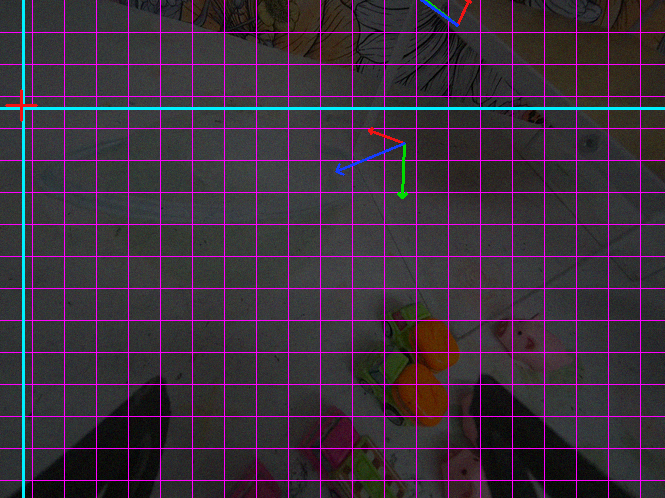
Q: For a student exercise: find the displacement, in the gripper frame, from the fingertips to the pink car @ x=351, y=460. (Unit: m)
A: 0.015 metres to the right / 0.078 metres down / 0.024 metres forward
